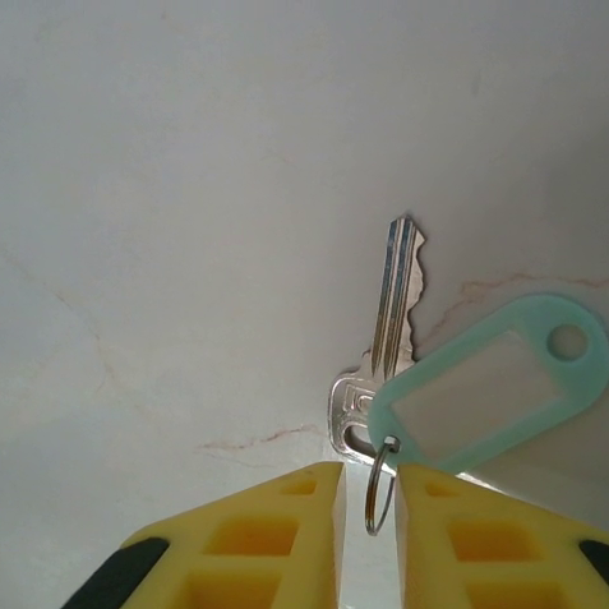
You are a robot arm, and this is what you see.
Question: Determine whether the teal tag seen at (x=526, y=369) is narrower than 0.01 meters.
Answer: no

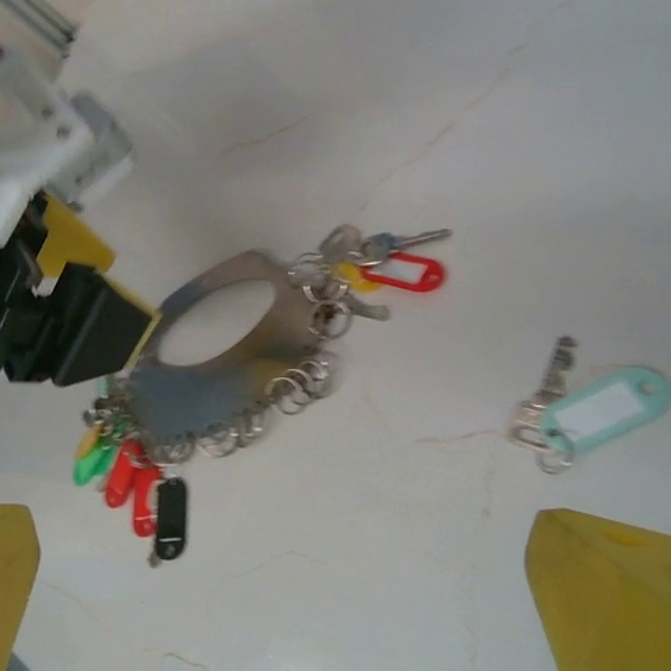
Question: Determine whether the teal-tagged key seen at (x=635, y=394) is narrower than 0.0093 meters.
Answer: no

